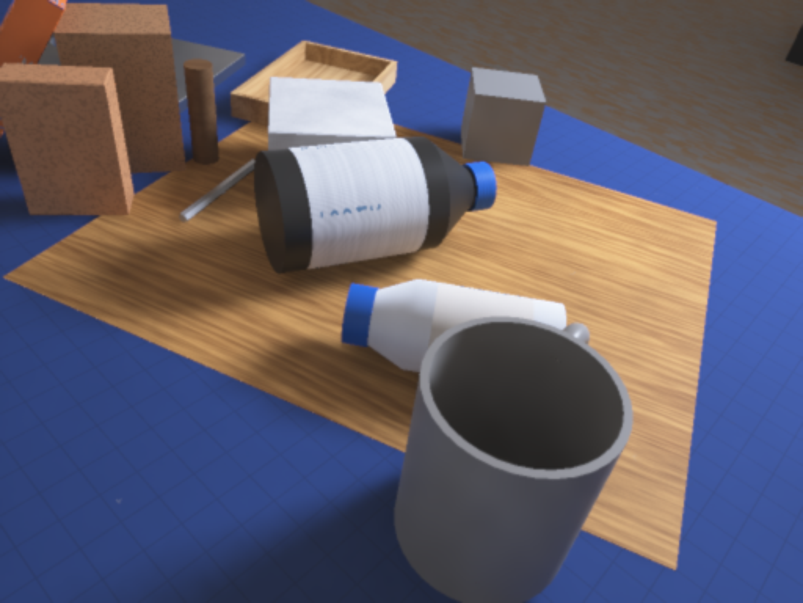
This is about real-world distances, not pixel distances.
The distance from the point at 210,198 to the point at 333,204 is 4.7 inches.
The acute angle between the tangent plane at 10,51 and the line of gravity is 0 degrees.
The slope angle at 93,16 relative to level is 0 degrees.
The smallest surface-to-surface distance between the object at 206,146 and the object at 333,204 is 3.5 inches.
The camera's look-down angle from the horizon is 40 degrees.
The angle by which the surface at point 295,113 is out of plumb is 90 degrees.
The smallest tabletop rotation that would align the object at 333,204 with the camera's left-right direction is 23 degrees.
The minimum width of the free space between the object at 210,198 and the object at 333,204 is 1.7 inches.
